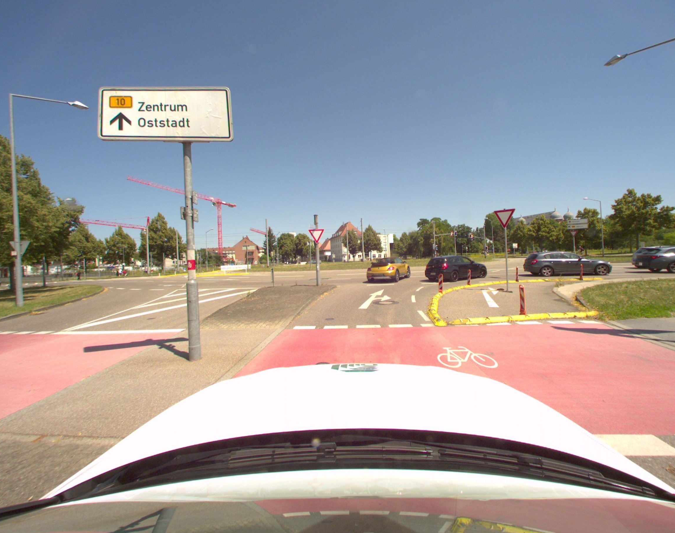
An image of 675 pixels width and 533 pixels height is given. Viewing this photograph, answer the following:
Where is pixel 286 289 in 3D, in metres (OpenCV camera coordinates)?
(-2.33, 1.06, 13.31)

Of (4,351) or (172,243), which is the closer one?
(4,351)

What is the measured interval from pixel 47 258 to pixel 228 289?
21.4 meters

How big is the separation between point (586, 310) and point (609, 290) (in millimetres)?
3765

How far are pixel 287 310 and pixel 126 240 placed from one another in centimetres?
8459

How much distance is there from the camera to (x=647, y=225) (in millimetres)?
39621

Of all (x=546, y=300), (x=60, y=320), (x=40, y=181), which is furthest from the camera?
(x=40, y=181)

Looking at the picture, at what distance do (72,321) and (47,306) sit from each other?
19.0 feet

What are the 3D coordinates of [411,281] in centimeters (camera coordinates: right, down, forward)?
(413, 83, 1574)

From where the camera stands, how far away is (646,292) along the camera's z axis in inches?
341

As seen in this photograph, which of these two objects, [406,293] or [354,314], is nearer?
[354,314]

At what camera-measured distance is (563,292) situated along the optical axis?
9684mm

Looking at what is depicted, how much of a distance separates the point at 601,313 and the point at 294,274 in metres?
22.8

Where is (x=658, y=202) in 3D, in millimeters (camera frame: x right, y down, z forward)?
(46384, -9116, 38574)

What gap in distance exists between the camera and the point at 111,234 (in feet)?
239

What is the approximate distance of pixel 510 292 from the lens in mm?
10381

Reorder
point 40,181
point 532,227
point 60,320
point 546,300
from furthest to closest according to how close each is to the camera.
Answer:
point 532,227, point 40,181, point 60,320, point 546,300

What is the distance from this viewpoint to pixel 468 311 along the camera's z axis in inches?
289

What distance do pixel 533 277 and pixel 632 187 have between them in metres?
46.4

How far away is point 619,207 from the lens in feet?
136

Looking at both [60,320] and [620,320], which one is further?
[60,320]

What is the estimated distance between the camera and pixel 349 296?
36.0 ft

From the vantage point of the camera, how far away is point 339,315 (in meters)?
7.54
